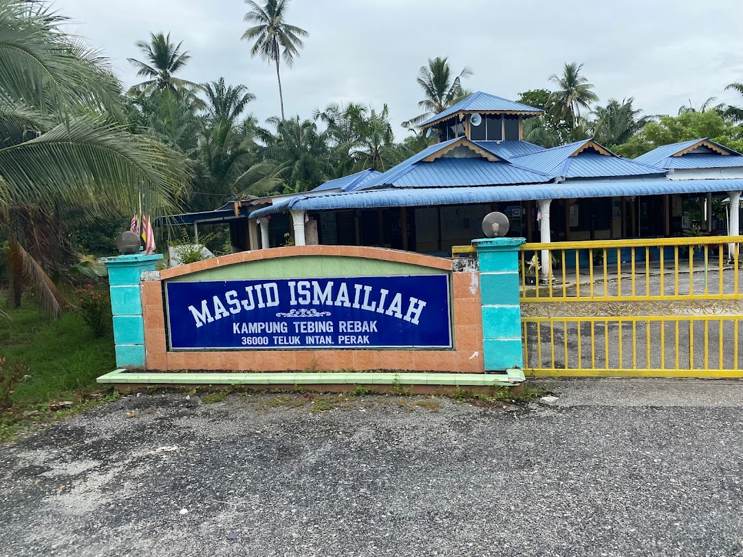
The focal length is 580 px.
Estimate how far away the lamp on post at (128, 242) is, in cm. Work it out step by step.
Endpoints: (116, 242), (141, 242)
Physical span ≈ 26.3 cm
Span in pixels = 141 - 116 = 25 px
Distance = focal length * physical span / span in pixels = 580 * 26.3 / 25 = 610.2 cm
